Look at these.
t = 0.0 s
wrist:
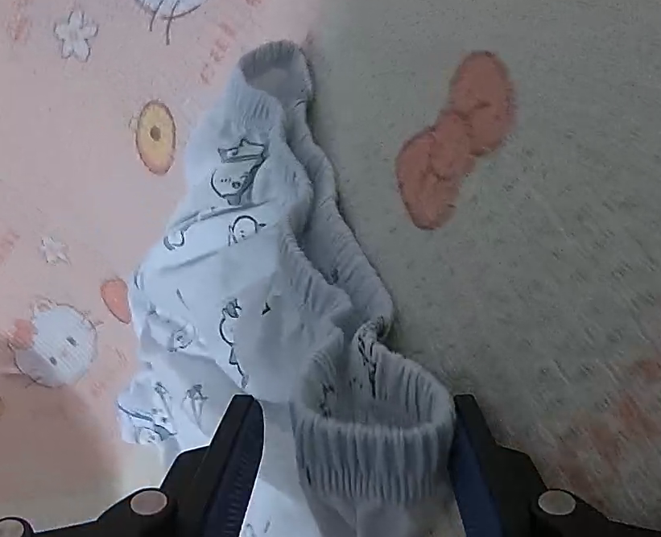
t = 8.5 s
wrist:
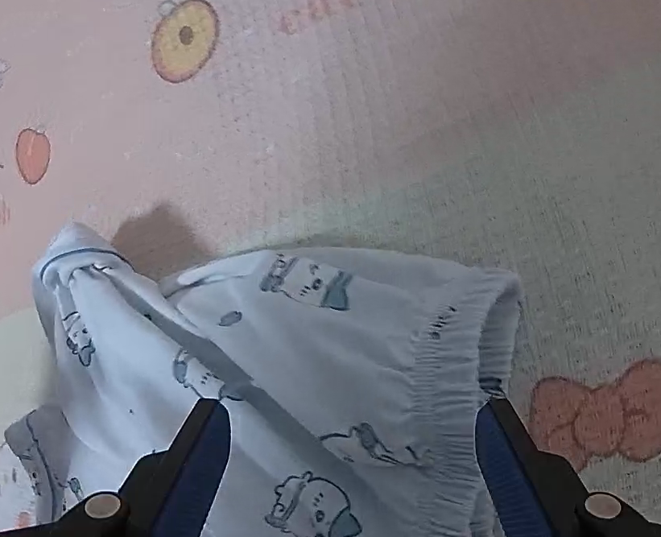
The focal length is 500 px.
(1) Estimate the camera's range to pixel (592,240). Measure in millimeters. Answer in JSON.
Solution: {"value_mm": 141}
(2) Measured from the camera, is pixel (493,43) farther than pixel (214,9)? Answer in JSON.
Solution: {"value": false}
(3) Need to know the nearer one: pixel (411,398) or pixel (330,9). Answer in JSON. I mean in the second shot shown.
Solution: {"value": "pixel (411,398)"}
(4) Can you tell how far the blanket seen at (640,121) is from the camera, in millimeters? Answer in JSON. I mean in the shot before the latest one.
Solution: {"value_mm": 89}
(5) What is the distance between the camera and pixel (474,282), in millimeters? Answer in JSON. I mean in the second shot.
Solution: {"value_mm": 157}
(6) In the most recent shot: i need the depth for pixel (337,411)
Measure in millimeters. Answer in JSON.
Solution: {"value_mm": 167}
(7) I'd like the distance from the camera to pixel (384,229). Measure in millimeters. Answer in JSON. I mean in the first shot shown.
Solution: {"value_mm": 158}
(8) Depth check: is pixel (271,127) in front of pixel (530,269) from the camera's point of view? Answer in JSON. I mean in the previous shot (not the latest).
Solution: {"value": false}
